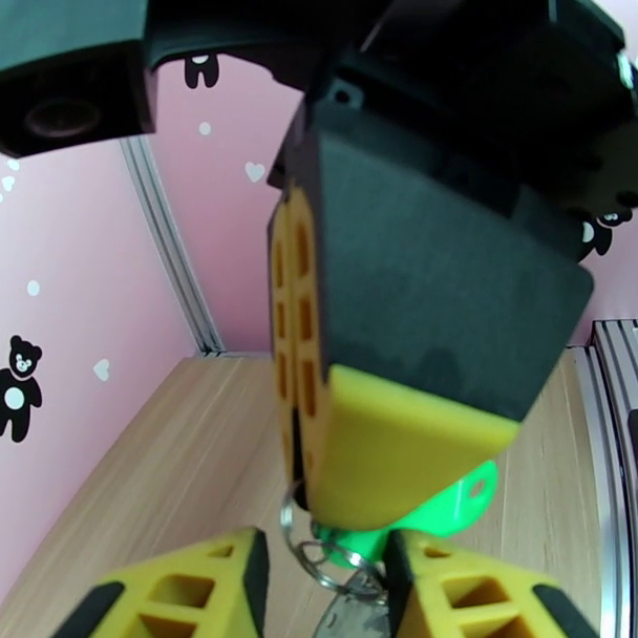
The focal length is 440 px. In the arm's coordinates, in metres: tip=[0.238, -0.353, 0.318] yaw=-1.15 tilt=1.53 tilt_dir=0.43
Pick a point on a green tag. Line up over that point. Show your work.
Green tag: at (458, 501)
Spot straight below the gripper: (336, 545)
Gap right in the picture ≈ 0.028 m
Gap up in the picture ≈ 0.007 m
Picture right, in the arm's axes = (cos(yaw), sin(yaw)) = (cos(-1.15), sin(-1.15)) = (0.408, -0.913)
Picture up, in the arm's axes = (-sin(yaw), cos(yaw)) = (0.913, 0.408)
Move = gap right * picture right + gap up * picture up = 0.028 * (0.408, -0.913) + 0.007 * (0.913, 0.408) = (0.018, -0.023) m
Target = tip + move = (0.238, -0.353) + (0.018, -0.023) = (0.256, -0.376) m
Distance to move = sqrt(0.018^2 + (-0.023)^2) = 0.029 m
Lined up before moving (within 0.02 m)? 0.029 >= 0.02, so no
